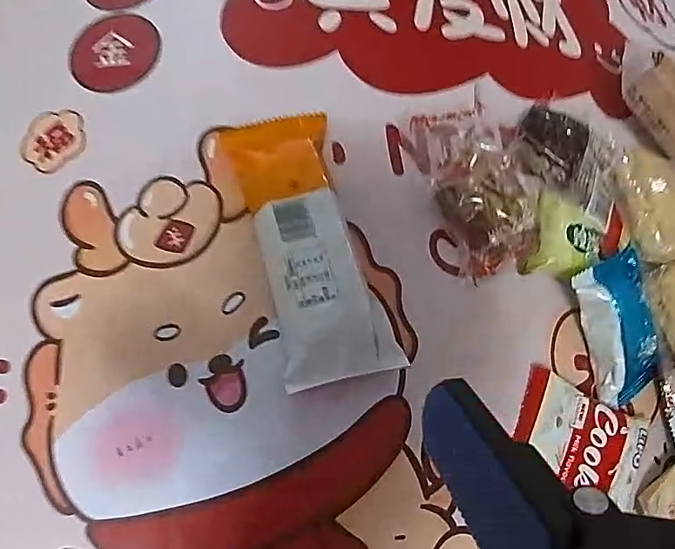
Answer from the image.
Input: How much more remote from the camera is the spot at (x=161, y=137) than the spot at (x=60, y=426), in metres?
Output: 0.055 metres
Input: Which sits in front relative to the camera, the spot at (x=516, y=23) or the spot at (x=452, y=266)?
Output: the spot at (x=452, y=266)
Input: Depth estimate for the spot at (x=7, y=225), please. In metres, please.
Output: 0.224 metres
